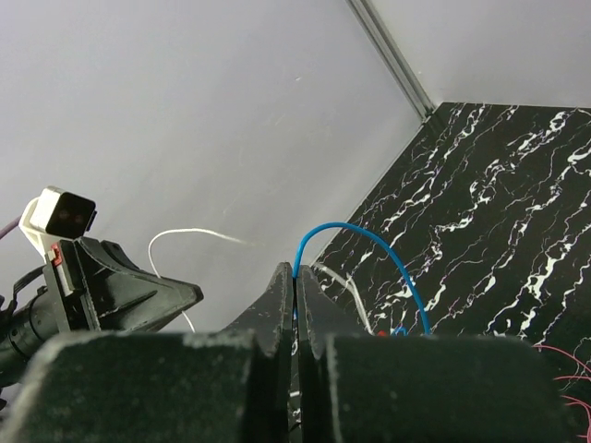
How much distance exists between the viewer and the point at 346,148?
821mm

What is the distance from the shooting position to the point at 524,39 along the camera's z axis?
0.557 metres

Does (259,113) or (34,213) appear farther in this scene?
(259,113)

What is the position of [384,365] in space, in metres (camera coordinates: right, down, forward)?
(0.008, 0.013, 0.033)

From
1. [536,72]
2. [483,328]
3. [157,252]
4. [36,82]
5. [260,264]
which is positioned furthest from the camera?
[260,264]

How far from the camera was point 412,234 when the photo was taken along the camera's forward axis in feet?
2.199

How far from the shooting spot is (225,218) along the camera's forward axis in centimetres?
74.8

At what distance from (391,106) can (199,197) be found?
483 mm

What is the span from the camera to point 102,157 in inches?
24.14

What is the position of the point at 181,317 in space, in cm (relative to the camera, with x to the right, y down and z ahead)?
(-25.3, 19.9, 77.7)

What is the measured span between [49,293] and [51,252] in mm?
35

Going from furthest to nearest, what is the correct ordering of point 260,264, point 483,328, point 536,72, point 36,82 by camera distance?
point 260,264, point 536,72, point 36,82, point 483,328

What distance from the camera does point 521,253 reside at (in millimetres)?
520

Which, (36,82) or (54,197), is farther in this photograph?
(36,82)

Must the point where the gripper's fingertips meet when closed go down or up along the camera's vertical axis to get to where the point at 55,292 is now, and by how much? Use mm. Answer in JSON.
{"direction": "down", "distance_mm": 35}

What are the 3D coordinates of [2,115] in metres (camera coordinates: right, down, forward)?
(-0.447, -0.165, 0.538)

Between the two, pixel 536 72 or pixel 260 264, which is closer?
pixel 536 72

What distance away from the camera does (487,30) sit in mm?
588

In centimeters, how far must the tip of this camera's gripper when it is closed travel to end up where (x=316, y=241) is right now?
69.6

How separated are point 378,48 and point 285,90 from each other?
23.1 cm

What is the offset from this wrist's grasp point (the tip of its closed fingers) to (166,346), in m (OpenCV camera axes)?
(-0.011, -0.008, -0.115)

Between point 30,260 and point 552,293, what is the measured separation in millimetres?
804

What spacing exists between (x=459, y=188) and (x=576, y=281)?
25.4 cm

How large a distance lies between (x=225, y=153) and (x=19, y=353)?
1.576ft

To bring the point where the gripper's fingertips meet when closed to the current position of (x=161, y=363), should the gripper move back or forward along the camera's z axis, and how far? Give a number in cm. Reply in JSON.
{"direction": "back", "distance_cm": 11.7}

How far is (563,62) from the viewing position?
547 millimetres

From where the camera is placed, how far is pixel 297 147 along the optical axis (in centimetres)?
76.6
